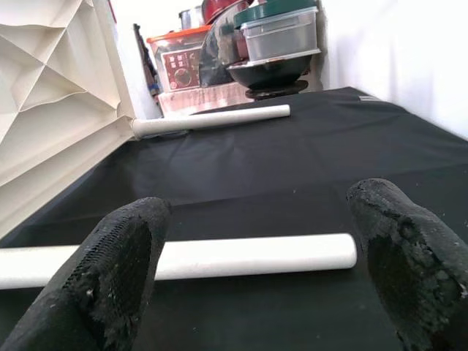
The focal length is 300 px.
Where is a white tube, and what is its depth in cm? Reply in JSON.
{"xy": [143, 127], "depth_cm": 70.3}
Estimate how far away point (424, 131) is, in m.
0.461
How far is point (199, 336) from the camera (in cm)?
21.1
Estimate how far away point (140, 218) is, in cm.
7.8
